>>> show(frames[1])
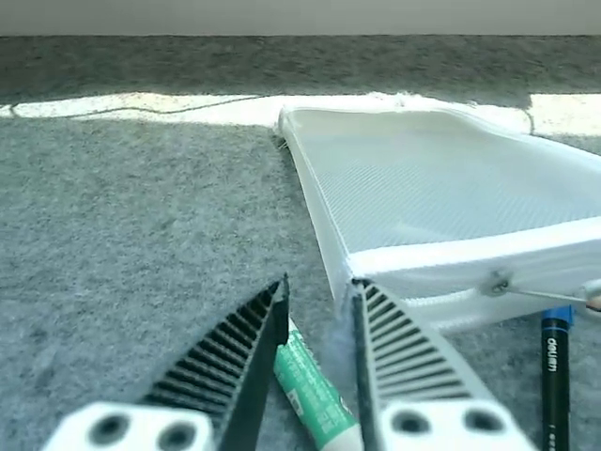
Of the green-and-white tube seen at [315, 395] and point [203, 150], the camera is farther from point [203, 150].
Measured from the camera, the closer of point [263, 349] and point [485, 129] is point [263, 349].
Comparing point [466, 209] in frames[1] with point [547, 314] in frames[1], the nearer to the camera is point [547, 314] in frames[1].
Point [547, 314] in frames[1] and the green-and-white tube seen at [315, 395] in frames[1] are 11.5 cm apart.
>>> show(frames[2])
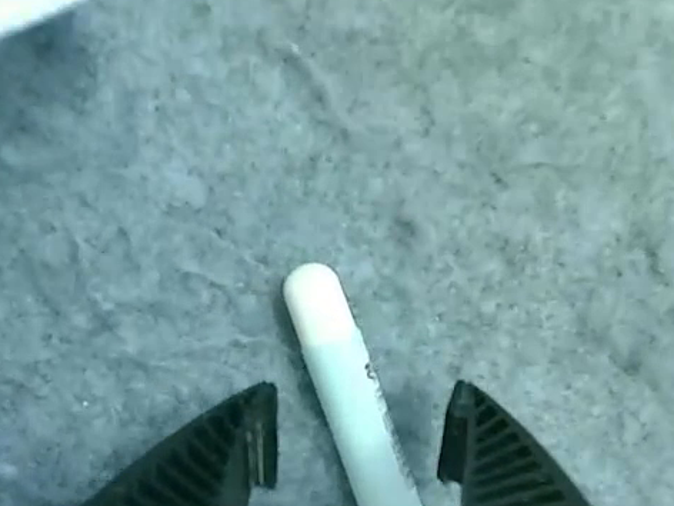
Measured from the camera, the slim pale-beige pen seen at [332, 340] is 12.3 cm away.
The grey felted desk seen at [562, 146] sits 13.7 cm from the camera.
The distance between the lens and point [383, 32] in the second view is 13.2 cm.
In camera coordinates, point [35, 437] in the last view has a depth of 12.5 cm.
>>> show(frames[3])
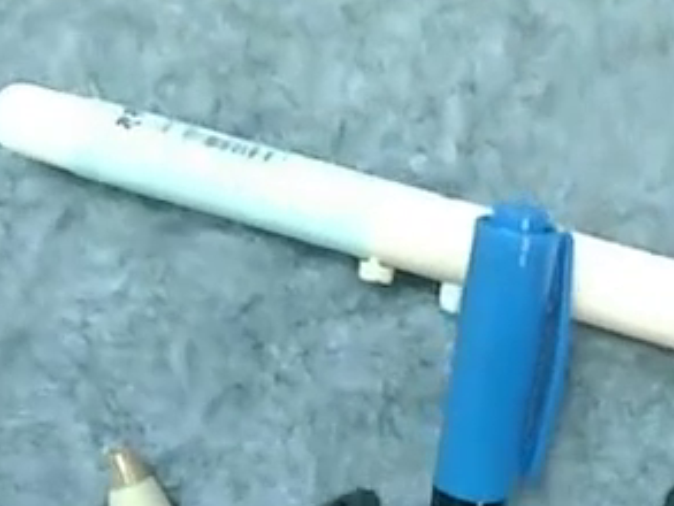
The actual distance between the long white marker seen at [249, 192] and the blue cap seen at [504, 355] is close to 4.7 cm.
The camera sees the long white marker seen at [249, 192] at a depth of 15.7 cm.
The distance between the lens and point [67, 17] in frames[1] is 40.9 cm.
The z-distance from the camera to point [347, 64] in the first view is 38.6 cm.
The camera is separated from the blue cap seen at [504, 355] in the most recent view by 13.6 cm.
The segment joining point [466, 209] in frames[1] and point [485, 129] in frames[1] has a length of 8.6 cm.
